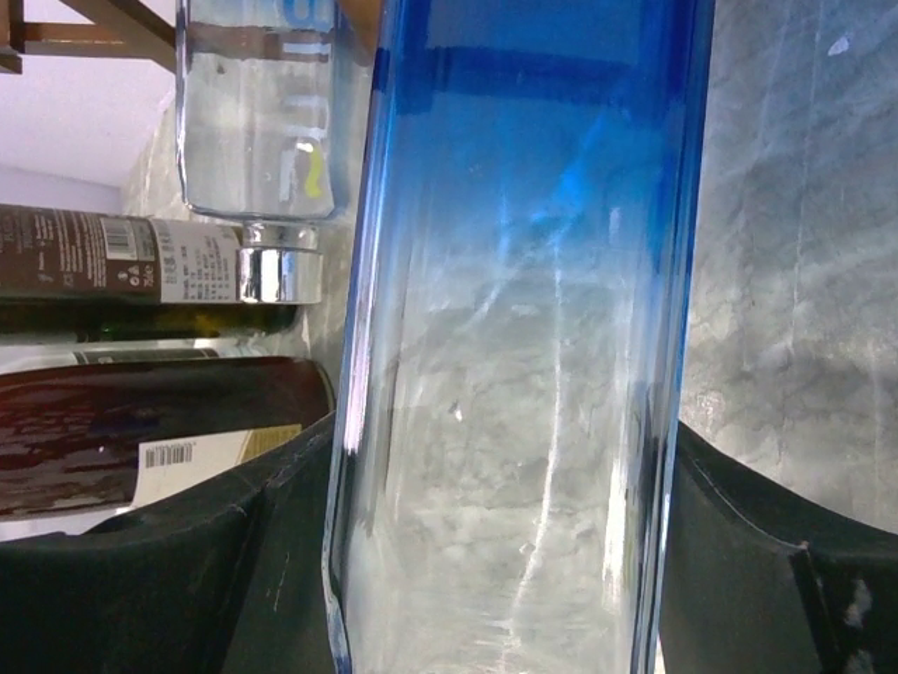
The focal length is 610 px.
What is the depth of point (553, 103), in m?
0.101
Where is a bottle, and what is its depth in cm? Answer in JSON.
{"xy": [96, 277], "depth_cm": 31.7}
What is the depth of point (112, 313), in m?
0.332
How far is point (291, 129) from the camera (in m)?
0.224
